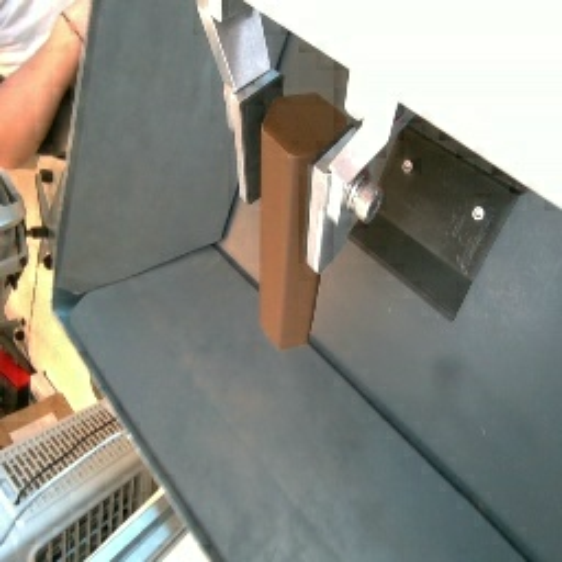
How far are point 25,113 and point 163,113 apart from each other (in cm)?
44.1

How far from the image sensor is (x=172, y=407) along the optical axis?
420 millimetres

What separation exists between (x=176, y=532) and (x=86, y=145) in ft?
1.234

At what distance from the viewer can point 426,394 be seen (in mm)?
374

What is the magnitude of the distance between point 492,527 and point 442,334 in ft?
0.498

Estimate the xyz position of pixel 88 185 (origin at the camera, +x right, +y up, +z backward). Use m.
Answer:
(-0.243, 0.094, -0.445)

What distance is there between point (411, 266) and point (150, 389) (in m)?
0.328

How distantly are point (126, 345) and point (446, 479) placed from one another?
16.12 inches

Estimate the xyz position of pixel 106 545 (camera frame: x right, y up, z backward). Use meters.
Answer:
(-0.194, -0.230, -0.392)

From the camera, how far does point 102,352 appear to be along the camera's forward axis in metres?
0.458

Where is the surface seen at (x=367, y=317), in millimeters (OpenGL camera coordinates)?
(108, -32, -400)

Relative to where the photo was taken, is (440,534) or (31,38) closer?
(440,534)

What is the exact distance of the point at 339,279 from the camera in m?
0.414

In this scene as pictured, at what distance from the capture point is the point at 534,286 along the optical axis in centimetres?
31.4

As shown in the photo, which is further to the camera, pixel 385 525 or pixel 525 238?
pixel 385 525

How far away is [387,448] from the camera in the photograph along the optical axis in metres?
0.380

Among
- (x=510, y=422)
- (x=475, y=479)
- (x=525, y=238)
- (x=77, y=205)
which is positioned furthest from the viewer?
(x=77, y=205)

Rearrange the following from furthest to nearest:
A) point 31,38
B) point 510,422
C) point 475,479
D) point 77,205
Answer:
point 31,38, point 77,205, point 475,479, point 510,422

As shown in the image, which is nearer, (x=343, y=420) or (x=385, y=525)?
(x=385, y=525)

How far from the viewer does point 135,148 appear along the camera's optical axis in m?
0.436

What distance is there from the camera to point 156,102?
420mm

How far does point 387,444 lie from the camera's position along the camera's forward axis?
38.1cm

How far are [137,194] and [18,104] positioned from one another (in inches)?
16.37
